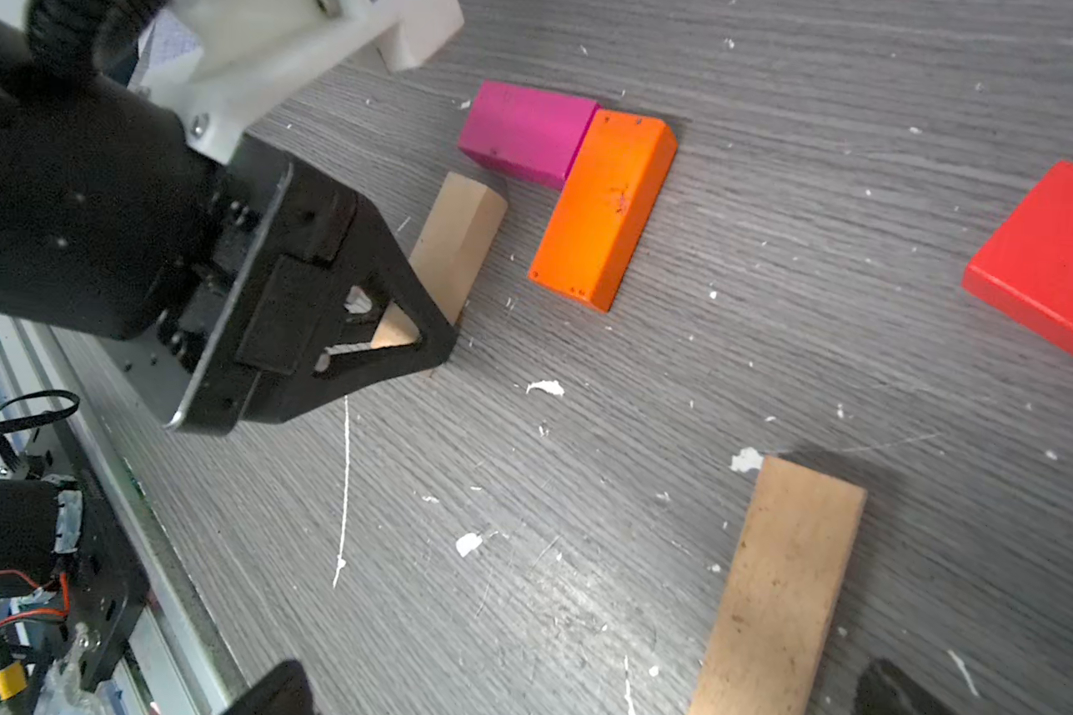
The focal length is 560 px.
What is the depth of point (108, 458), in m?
0.355
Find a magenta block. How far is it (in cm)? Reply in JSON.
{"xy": [525, 127], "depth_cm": 20.9}
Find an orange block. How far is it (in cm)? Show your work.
Pixel: (625, 156)
Endpoints: (566, 295), (642, 116)
Span in the image = sqrt((642 - 566)^2 + (295 - 116)^2) = 194 px
Actual span: about 6.0 cm
Depth = focal length * actual span / span in the image = 560 * 6.0 / 194 = 17.3 cm
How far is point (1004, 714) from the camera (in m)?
0.122
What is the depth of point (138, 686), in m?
0.292
